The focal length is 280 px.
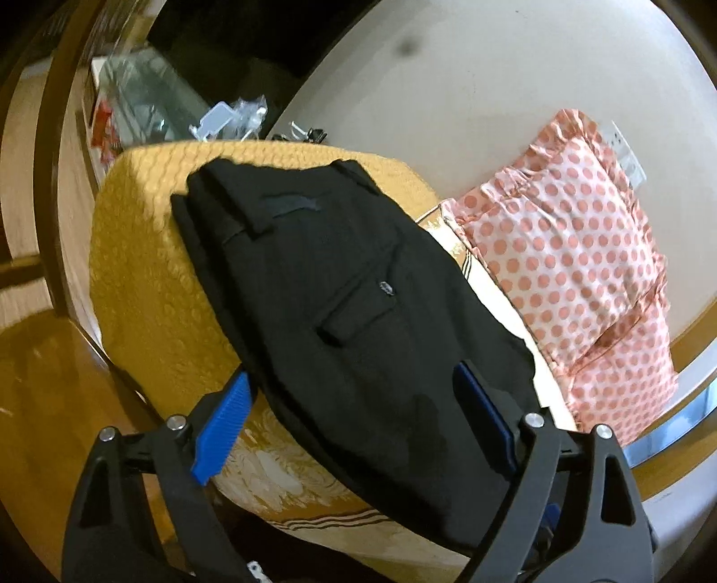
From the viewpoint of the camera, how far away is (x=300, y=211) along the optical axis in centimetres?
14.0

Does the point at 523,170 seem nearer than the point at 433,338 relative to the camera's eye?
No

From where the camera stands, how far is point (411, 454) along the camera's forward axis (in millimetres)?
101

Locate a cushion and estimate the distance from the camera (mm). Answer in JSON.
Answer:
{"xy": [556, 254], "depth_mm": 431}

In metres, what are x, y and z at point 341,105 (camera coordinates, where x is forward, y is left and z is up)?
(0.611, 0.042, 0.504)

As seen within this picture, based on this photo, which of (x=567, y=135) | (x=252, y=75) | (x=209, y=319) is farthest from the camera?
(x=252, y=75)

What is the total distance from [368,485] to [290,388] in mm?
52

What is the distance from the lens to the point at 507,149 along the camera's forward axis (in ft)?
1.627

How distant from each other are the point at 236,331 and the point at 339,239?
0.271ft

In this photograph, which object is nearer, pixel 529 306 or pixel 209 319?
pixel 209 319

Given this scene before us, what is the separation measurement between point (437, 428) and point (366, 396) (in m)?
0.041

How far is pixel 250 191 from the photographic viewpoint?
113 millimetres

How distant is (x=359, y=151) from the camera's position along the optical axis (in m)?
0.647

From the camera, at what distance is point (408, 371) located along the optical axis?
0.138 meters

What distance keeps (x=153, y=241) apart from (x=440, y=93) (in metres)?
0.666

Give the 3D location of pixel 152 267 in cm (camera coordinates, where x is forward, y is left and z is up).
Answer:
(12.7, 11.9, 1.5)

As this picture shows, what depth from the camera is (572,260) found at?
42.2 cm

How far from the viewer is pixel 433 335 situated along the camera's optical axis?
0.177 meters
